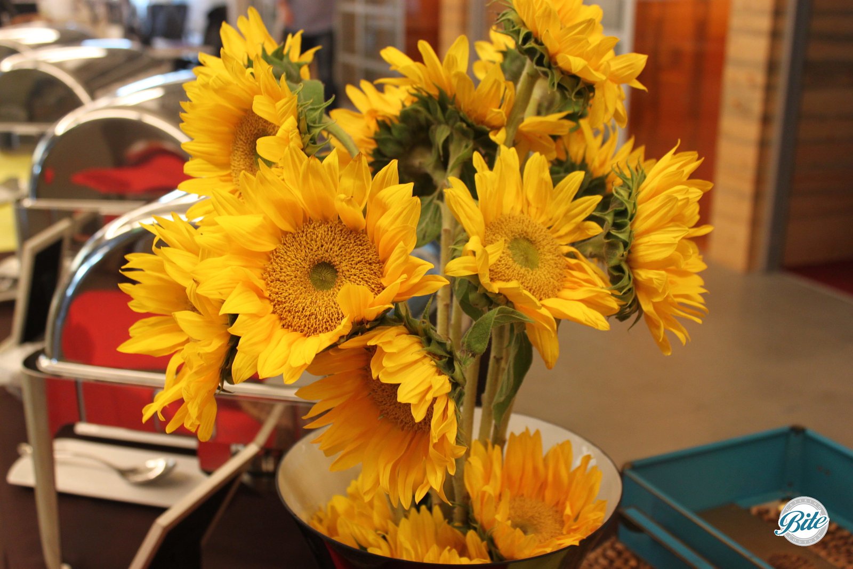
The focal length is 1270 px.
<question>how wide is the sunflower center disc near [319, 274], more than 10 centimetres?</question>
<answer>no</answer>
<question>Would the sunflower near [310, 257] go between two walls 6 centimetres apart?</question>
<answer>no</answer>
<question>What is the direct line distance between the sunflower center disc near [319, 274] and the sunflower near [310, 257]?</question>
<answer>1.0 centimetres</answer>
